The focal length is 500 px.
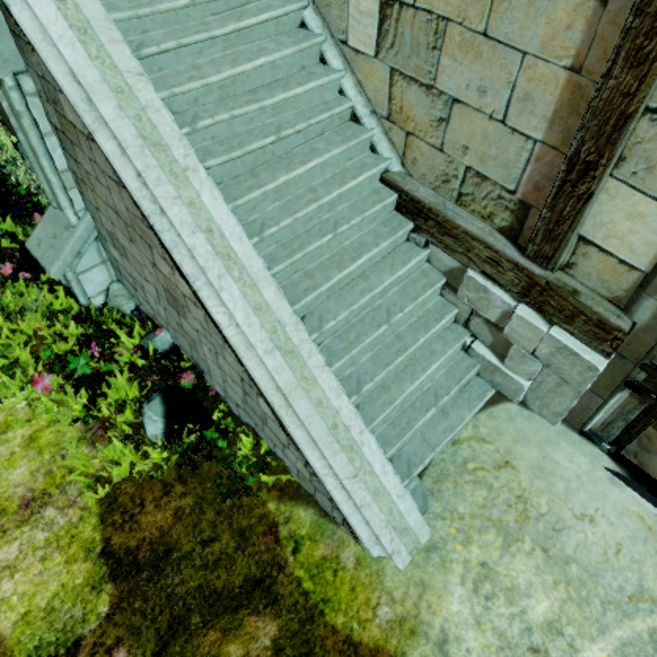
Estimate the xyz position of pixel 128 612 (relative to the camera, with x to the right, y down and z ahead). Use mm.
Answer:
(-1716, 2450, 4740)

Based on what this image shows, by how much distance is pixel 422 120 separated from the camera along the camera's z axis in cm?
490

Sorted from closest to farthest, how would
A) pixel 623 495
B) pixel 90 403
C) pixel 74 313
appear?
pixel 623 495 → pixel 90 403 → pixel 74 313

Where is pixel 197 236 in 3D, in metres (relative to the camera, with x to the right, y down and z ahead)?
(-1.09, -0.79, 4.31)

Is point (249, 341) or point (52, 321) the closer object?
point (249, 341)

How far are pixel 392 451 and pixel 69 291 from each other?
4.65 meters

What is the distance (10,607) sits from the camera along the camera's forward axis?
4770 millimetres

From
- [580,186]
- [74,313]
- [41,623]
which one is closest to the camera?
[580,186]

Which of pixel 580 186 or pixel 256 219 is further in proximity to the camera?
pixel 256 219

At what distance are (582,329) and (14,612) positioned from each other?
5613mm

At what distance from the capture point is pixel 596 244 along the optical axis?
13.8ft

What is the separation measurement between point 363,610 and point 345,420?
1.70 metres

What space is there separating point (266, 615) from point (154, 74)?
16.2 feet

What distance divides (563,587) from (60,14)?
662 centimetres

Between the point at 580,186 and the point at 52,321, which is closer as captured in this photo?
the point at 580,186

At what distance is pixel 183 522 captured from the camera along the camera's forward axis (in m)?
5.18

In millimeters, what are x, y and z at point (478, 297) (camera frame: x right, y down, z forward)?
(1632, -340, 5285)

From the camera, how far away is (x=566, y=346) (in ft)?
15.4

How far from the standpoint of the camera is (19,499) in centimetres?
531

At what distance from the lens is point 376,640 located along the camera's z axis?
4593 millimetres

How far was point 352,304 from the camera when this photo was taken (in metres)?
5.10

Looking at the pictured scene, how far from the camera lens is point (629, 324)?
4265mm

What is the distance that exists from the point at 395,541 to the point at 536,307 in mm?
2656
